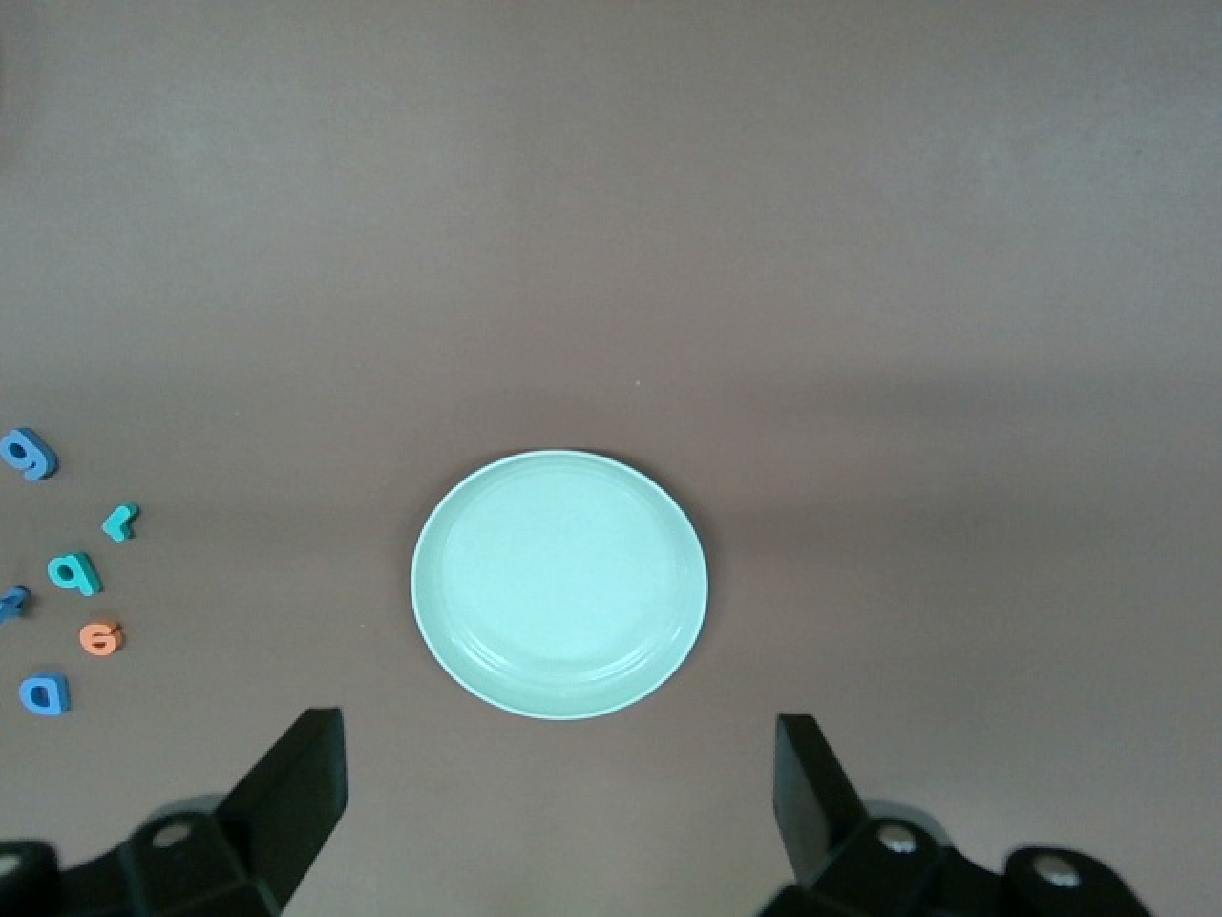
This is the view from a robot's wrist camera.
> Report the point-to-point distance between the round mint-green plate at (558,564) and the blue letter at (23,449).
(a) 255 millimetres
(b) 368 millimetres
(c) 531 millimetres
b
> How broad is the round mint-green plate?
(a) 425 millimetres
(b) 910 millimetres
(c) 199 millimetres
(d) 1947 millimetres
c
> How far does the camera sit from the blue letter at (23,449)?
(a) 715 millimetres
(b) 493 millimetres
b
